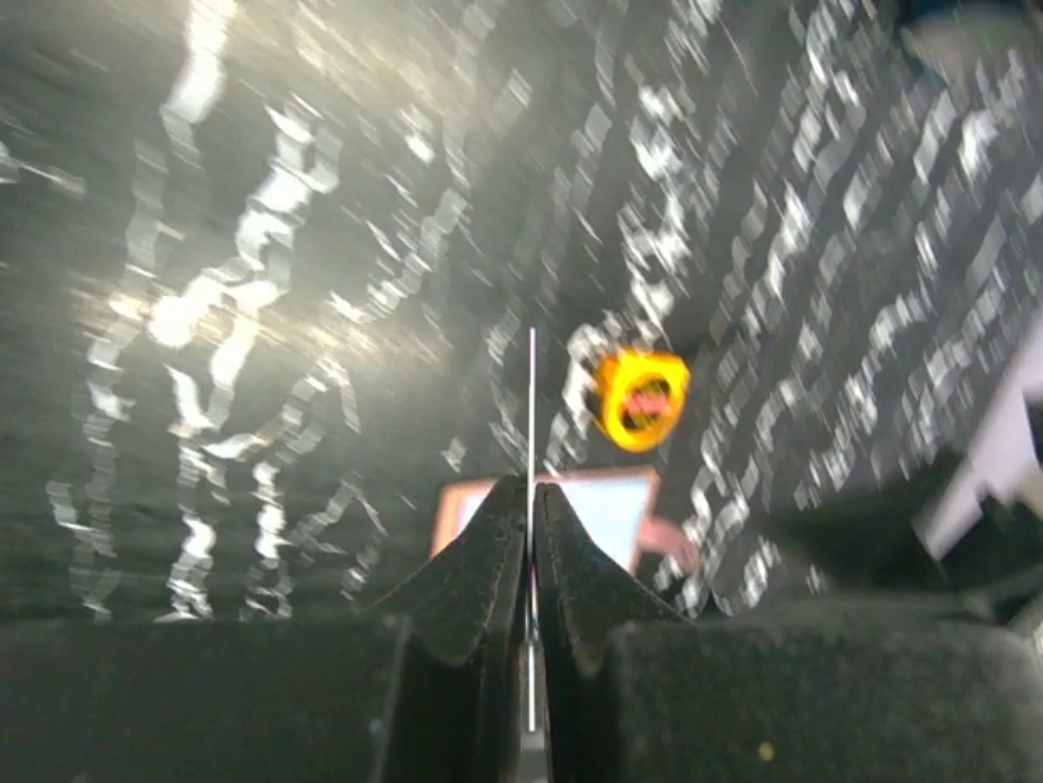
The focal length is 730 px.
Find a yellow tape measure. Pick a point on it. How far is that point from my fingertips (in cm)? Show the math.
Where the fingertips would meet: pixel (527, 497), depth ≈ 14.9 cm
Yellow tape measure: pixel (644, 378), depth ≈ 43.0 cm
Forward = object depth - fingertip depth = 43.0 - 14.9 = 28.1 cm
Right of the fingertips ≈ 6.4 cm
Down from the fingertips ≈ -3.6 cm
Total distance = √(forward² + right² + down²) = √(28.1² + 6.4² + (-3.6)²) = 29.0 cm
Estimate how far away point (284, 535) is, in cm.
37.0
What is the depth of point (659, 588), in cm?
55.4
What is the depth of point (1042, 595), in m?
0.304
